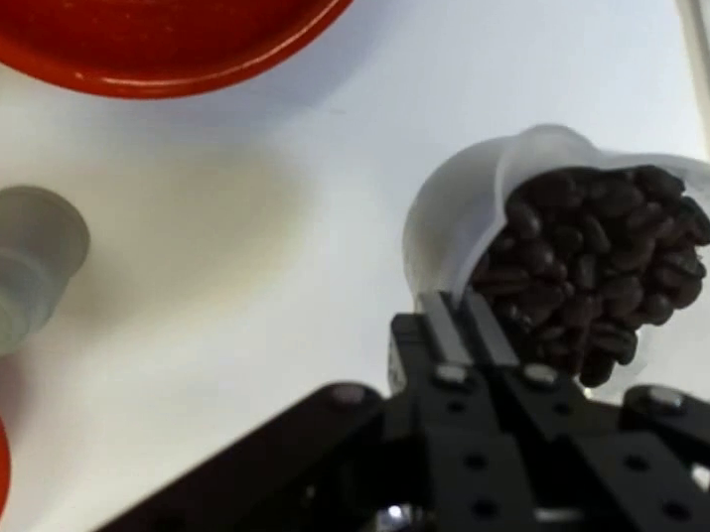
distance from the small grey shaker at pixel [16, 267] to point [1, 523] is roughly 18.1 centimeters
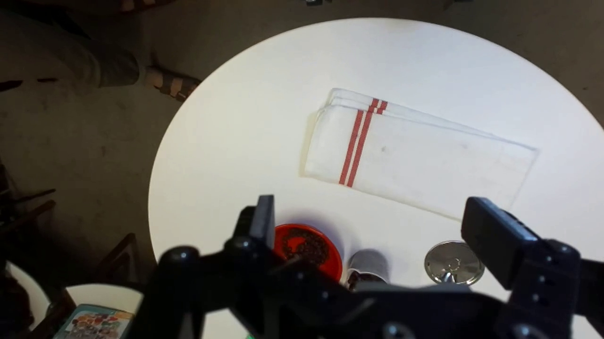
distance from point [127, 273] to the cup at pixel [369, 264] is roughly 234.0 centimeters
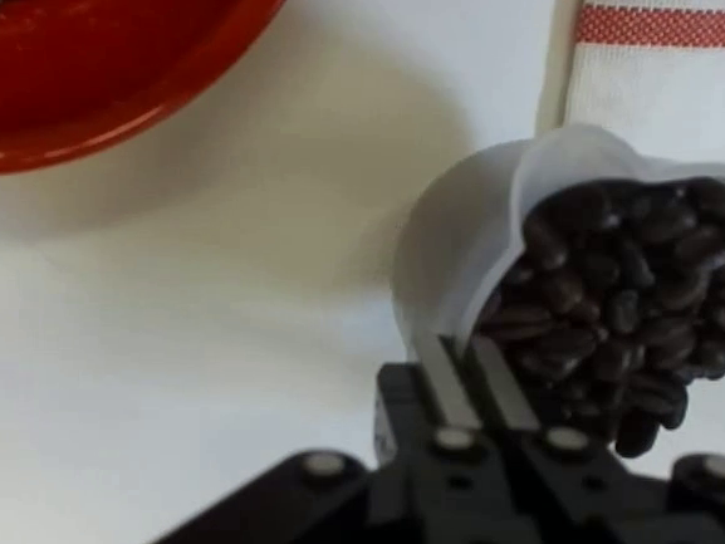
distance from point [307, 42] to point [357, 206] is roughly 4.7 centimeters
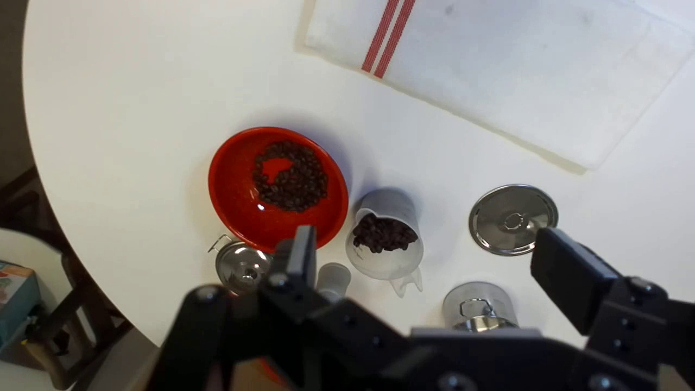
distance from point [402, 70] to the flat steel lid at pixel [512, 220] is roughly 22.0 centimeters
